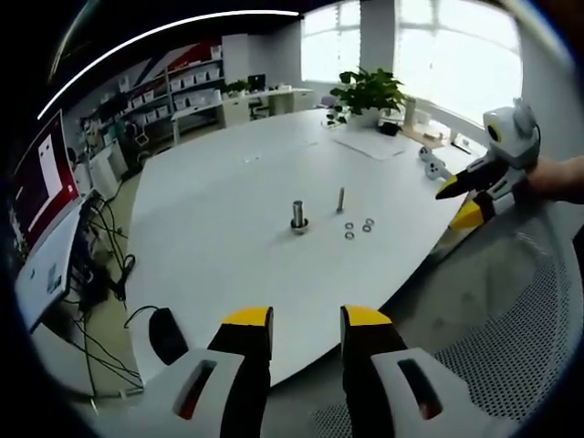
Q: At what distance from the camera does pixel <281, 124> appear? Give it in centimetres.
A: around 98.6cm
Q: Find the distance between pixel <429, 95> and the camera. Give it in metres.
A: around 1.677m
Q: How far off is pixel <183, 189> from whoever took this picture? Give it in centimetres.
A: around 53.2cm
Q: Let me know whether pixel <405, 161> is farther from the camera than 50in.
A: no
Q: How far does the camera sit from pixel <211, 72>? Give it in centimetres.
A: around 335.2cm
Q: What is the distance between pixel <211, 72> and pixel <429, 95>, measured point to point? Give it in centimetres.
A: around 479.6cm
